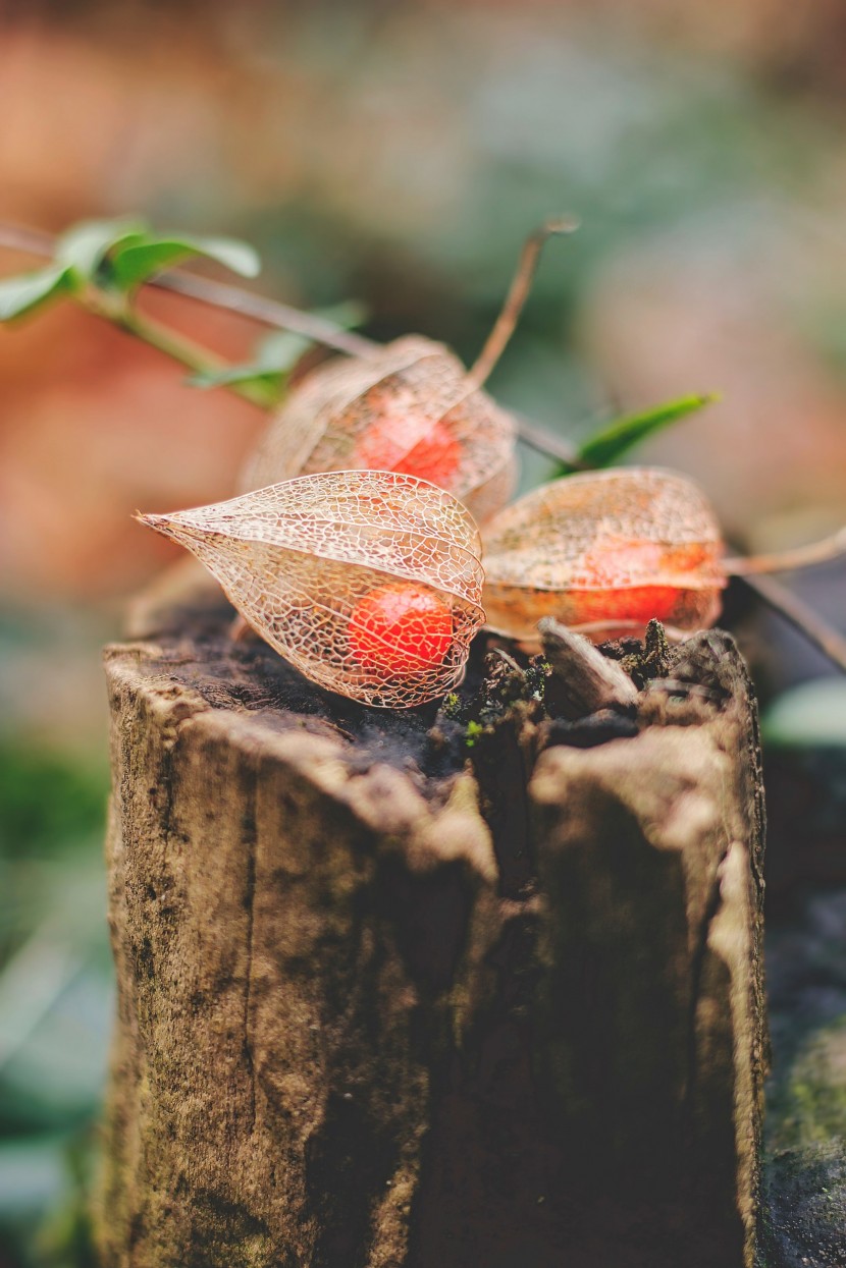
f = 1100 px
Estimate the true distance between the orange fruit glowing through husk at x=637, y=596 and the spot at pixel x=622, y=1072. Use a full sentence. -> The orange fruit glowing through husk at x=637, y=596 and the spot at pixel x=622, y=1072 sit about 0.057 m from each other.
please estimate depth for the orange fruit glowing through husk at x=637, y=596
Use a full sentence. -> Along the camera's viewing axis, the orange fruit glowing through husk at x=637, y=596 is 0.139 m out.
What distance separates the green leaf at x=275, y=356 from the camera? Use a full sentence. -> The estimated depth of the green leaf at x=275, y=356 from the camera is 0.188 m.
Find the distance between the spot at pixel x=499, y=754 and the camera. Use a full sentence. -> The camera sees the spot at pixel x=499, y=754 at a depth of 0.115 m.
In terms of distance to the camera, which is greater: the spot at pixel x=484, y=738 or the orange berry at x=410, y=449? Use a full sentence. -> Looking at the spot at pixel x=484, y=738 and the orange berry at x=410, y=449, the one further back is the orange berry at x=410, y=449.
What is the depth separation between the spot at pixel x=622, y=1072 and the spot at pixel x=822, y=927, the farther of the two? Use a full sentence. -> The front-to-back separation from the spot at pixel x=622, y=1072 back to the spot at pixel x=822, y=927 is 0.068 m.
